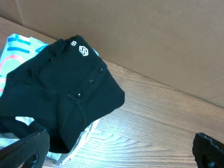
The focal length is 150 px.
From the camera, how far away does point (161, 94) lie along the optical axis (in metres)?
0.616

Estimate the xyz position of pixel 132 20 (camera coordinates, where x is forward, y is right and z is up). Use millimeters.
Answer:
(387, 54, 164)

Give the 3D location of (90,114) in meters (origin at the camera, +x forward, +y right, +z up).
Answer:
(0.329, -0.045, -0.066)

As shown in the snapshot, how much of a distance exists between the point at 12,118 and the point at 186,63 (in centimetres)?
49.1

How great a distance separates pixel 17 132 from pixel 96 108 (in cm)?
16.6

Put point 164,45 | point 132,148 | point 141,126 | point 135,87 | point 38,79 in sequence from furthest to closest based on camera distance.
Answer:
point 135,87
point 141,126
point 132,148
point 164,45
point 38,79

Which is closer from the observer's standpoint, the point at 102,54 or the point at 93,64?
the point at 93,64

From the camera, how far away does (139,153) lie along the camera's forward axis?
0.494 metres

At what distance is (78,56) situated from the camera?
12.40 inches

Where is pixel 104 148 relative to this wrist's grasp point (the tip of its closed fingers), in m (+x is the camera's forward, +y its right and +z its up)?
(0.370, -0.028, -0.162)

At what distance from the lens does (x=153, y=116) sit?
56.4 centimetres

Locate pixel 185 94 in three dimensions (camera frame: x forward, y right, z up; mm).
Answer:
(663, 333, -45)

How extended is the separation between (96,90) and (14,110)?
0.159 m

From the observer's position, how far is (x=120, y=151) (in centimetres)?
47.6

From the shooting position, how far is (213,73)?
19.61 inches

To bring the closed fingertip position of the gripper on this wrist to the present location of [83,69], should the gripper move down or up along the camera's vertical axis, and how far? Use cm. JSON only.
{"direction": "up", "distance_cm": 6.4}

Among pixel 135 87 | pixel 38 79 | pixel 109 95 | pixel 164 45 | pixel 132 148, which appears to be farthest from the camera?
pixel 135 87

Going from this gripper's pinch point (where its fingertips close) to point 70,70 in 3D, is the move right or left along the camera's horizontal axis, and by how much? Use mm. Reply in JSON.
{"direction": "left", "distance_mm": 85}

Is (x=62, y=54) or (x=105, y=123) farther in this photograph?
(x=105, y=123)

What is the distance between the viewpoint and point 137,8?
0.353m

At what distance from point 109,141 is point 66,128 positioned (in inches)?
8.82

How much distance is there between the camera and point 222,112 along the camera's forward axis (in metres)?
0.703

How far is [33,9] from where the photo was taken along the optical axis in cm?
44.2

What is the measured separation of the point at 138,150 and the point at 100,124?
5.97 inches

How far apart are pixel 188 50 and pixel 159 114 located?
0.873 ft

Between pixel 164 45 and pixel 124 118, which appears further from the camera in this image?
pixel 124 118

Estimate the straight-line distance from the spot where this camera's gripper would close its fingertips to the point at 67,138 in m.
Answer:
0.228
